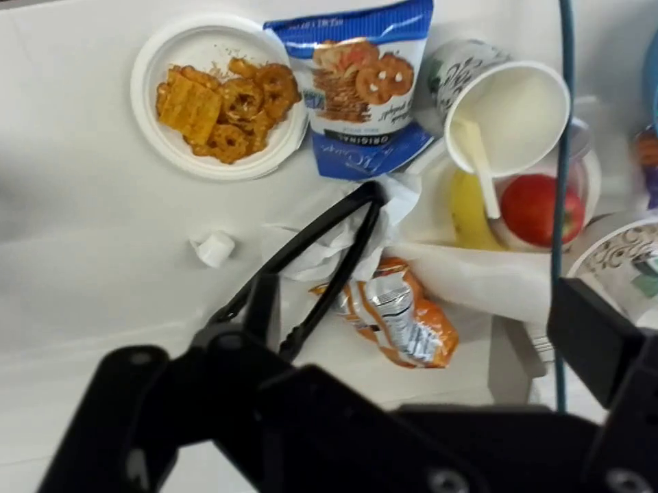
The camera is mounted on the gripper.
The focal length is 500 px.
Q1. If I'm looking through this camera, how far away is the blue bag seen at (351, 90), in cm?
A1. 39.1

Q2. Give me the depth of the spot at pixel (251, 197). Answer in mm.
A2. 509

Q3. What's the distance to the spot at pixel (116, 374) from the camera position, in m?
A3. 0.101

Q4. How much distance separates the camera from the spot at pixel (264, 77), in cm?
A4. 42.9

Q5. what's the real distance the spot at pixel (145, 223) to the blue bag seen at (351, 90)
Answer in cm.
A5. 26.1

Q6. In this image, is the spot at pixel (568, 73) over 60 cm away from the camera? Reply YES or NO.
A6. NO

